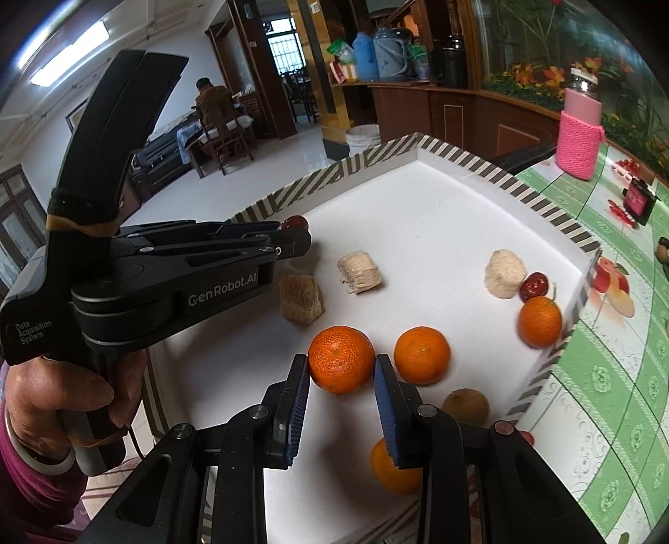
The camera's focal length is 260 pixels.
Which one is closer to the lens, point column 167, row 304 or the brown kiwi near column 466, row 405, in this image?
Point column 167, row 304.

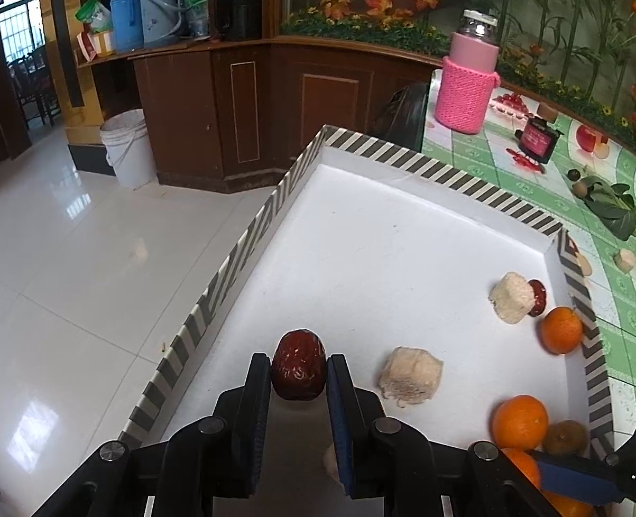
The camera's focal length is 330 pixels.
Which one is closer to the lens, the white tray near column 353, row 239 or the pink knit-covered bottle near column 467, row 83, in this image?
The white tray.

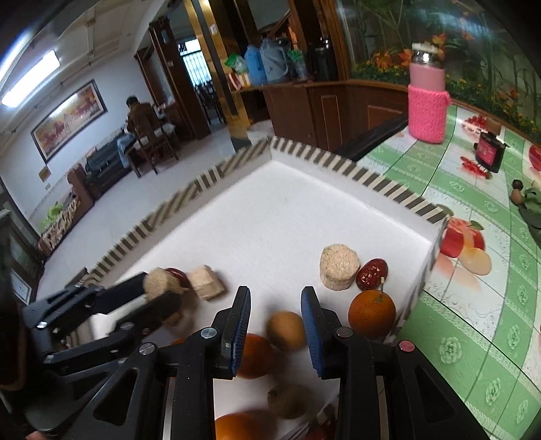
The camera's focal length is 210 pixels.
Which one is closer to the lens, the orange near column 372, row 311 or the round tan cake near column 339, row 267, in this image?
The orange.

